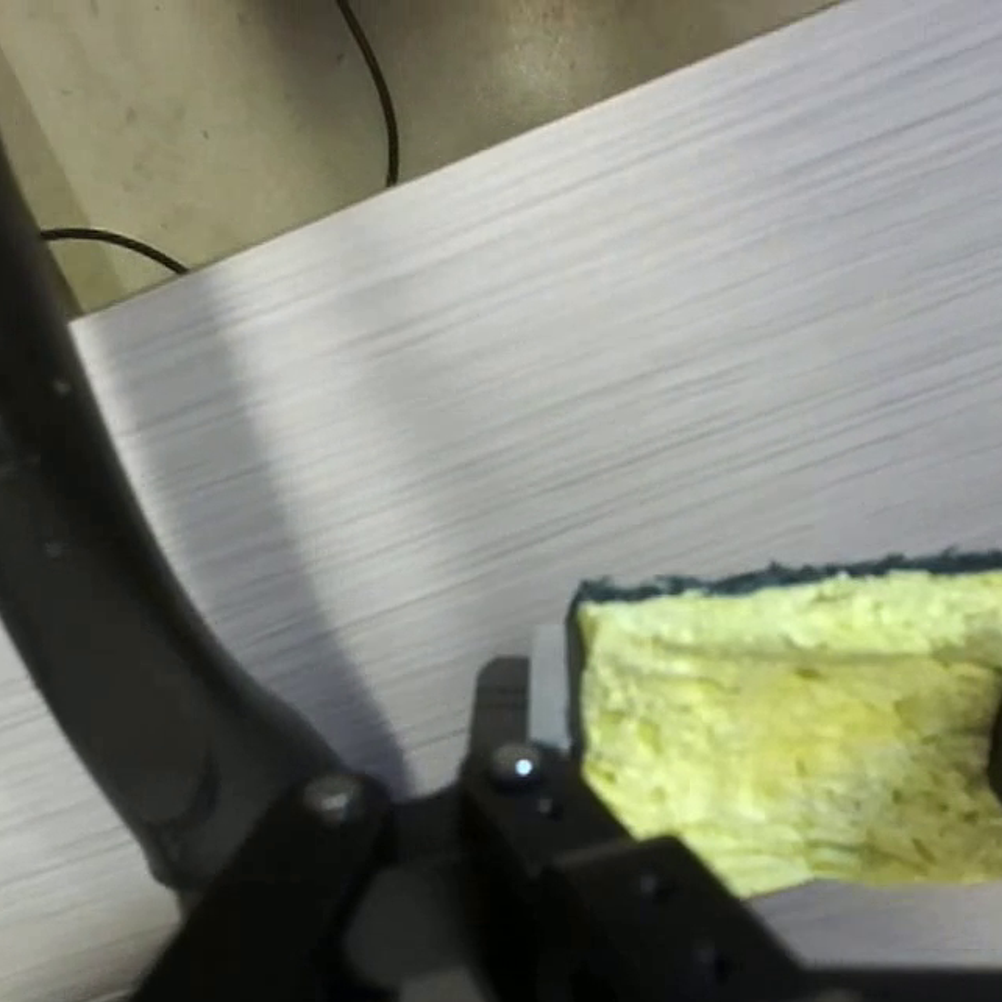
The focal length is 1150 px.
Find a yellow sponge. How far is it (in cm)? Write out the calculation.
Pixel: (790, 689)
Opposite edges: (804, 572), (822, 877)
Span in the image = sqrt((822 - 804)^2 + (877 - 572)^2) = 306 px
Real span ≈ 4.4 cm
Depth = focal length * real span / span in the image = 1150 * 4.4 / 306 = 16.5 cm
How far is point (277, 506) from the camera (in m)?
0.238
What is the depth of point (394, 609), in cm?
24.6
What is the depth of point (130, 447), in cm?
23.4
